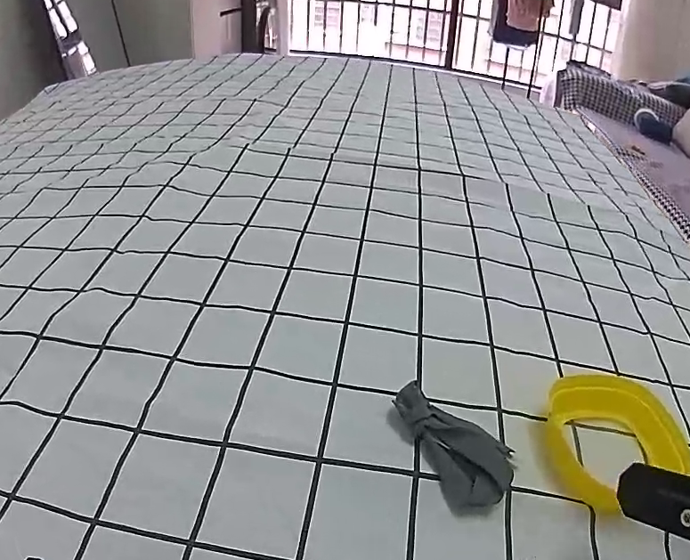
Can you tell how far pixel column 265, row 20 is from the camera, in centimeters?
303.2
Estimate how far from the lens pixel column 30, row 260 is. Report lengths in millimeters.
324
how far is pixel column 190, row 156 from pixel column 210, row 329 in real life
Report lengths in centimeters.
26.4
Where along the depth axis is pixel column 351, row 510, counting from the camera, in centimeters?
19.0
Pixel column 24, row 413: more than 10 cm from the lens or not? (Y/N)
Y
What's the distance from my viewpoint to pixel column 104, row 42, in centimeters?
199.8
